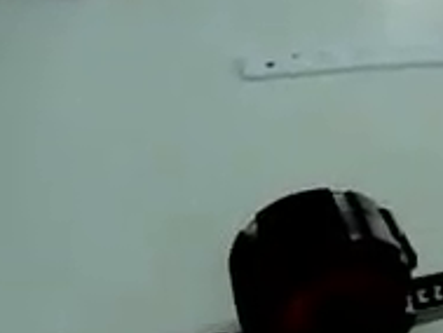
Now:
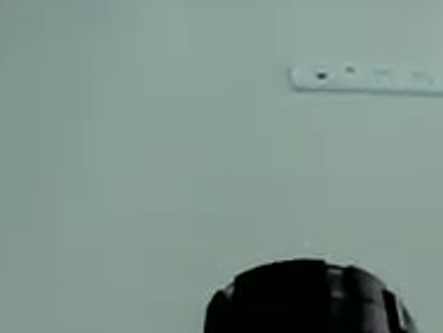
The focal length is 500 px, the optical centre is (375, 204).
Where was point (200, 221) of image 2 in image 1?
[189, 199]
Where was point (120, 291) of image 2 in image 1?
[130, 270]
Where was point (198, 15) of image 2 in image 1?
[140, 27]
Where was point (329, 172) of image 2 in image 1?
[295, 143]
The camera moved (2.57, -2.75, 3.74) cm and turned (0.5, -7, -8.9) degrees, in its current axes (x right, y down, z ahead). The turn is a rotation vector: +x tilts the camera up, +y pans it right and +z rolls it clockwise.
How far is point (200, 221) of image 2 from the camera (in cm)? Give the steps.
Same point in image 1: (189, 199)
Lens distortion: too large to triangulate
Depth ≈ 30.1 cm
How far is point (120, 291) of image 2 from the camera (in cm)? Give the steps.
Same point in image 1: (130, 270)
Lens distortion: too large to triangulate
Depth ≈ 25.1 cm
